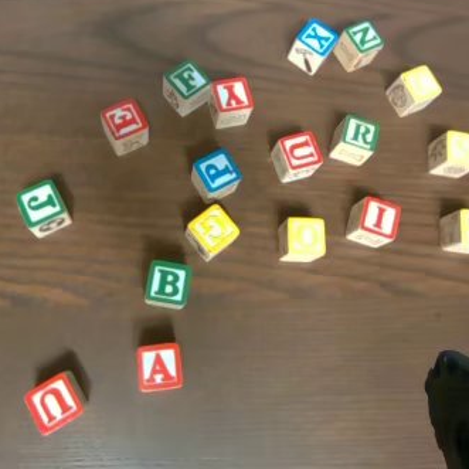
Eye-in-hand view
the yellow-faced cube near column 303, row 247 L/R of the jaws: Right
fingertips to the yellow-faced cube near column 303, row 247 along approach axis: 241 mm
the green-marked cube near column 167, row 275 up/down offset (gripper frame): 119 mm down
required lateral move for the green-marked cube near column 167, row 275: Left
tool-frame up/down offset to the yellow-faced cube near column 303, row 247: 109 mm down
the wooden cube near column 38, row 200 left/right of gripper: Left
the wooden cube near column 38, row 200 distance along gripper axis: 245 mm
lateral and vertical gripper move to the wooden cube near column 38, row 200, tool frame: 122 mm left, then 71 mm down
